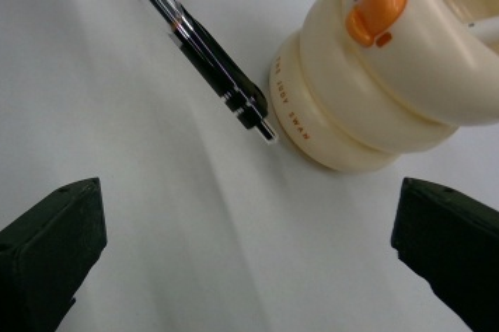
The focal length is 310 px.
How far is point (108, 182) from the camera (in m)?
0.141
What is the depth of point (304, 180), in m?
0.185
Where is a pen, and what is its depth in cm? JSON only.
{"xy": [241, 94], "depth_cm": 11.8}
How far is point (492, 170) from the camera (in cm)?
26.4
